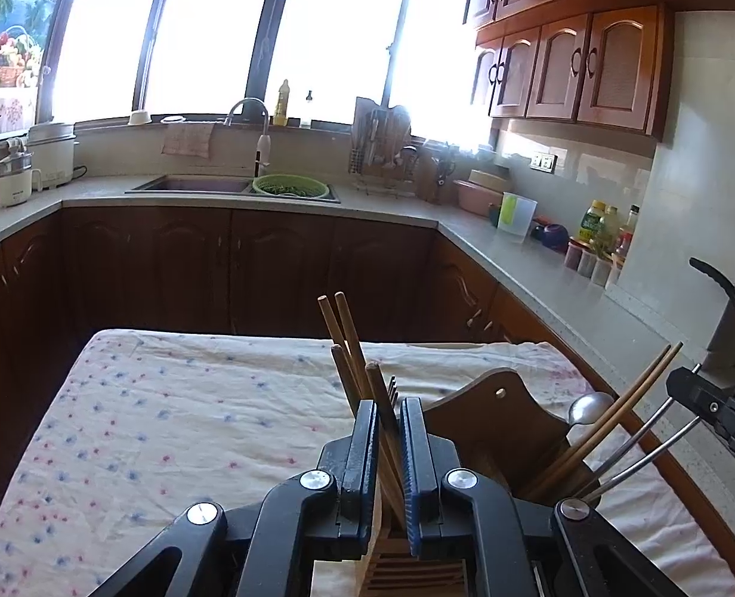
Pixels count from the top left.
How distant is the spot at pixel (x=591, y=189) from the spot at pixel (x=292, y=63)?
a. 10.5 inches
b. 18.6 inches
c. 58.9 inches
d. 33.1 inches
c
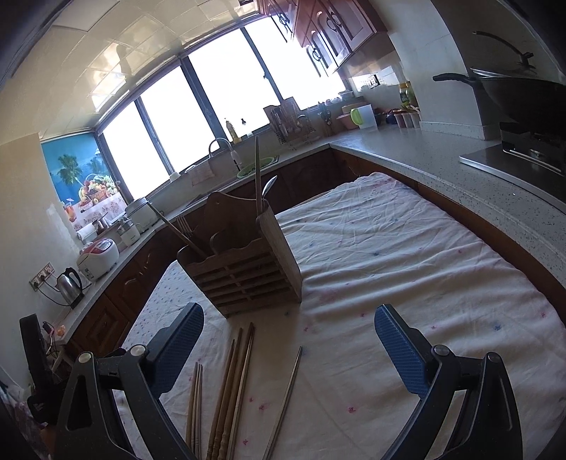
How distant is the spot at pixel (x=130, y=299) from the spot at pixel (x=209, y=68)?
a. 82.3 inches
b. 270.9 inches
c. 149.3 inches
a
